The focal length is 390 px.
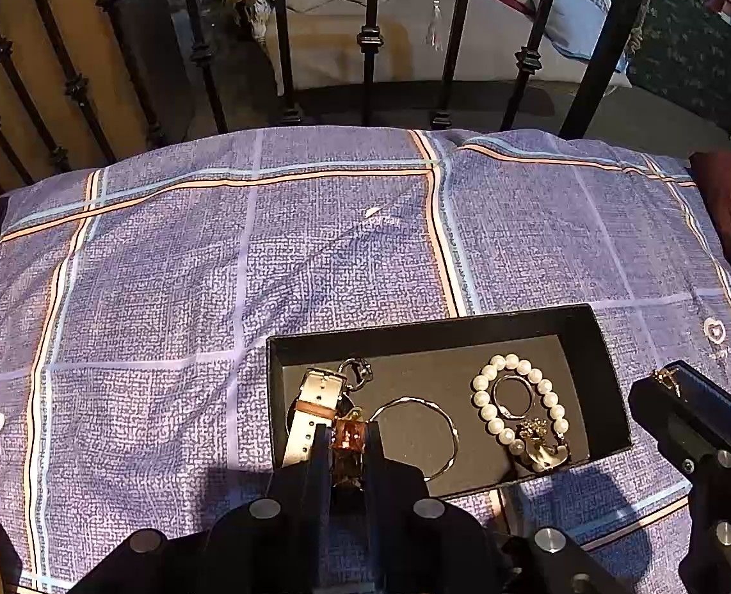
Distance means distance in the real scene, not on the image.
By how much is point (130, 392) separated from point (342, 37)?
927mm

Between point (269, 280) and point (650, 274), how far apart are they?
32.4 cm

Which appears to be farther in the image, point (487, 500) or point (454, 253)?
point (454, 253)

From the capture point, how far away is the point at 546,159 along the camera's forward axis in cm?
34.5

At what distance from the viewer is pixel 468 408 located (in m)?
0.227

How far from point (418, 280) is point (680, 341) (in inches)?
9.43

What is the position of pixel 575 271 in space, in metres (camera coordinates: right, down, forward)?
(0.168, -0.023, 0.283)

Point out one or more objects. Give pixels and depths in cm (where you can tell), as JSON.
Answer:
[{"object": "white strap", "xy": [308, 407], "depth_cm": 16.4}, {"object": "shallow black tray", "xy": [603, 375], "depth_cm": 20.9}, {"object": "thin silver hoop", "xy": [417, 436]}, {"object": "pearl bracelet", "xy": [520, 404]}, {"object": "gold brooch", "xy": [539, 445], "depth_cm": 21.0}, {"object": "black iron rail", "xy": [369, 29], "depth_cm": 42.9}]

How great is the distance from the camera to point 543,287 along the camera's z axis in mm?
276

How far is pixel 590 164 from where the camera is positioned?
34.9 cm

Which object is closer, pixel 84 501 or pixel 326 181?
pixel 84 501

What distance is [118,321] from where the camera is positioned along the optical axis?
23.7 cm

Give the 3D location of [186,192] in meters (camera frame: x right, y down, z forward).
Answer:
(-0.146, -0.089, 0.294)

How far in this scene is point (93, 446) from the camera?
0.623 feet

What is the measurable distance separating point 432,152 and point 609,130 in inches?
57.82

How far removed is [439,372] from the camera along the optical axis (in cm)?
23.7

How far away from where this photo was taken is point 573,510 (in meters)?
0.194

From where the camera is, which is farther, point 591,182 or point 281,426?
point 591,182
